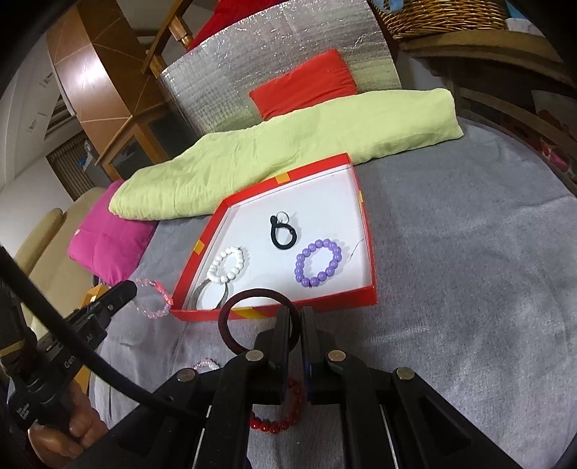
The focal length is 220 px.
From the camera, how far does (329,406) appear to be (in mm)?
141

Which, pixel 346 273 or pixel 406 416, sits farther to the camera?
pixel 346 273

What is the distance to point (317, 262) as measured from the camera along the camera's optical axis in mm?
244

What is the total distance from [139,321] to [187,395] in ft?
1.260

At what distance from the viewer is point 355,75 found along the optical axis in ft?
2.112

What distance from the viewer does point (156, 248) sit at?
0.506 m

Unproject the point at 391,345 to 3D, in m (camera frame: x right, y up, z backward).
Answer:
(0.079, -0.073, -0.154)

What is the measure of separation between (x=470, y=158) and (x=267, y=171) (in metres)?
0.377

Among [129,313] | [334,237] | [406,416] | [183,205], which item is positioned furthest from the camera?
[183,205]

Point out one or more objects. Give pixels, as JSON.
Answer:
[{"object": "metal bangle", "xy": [213, 294]}, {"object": "dark red hair tie", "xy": [245, 321]}, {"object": "pale pink bead bracelet", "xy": [153, 298]}, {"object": "red bead bracelet", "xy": [278, 419]}]

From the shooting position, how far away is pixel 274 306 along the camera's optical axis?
19.9cm

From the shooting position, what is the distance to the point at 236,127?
2.961 ft

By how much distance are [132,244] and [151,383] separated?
1.462 feet

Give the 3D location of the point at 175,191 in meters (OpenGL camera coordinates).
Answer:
(-0.272, 0.145, -0.449)

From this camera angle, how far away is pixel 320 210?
1.003ft

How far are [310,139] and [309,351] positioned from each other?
0.410 meters

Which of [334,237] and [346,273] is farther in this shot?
[334,237]

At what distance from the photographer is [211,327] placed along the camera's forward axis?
0.250 metres
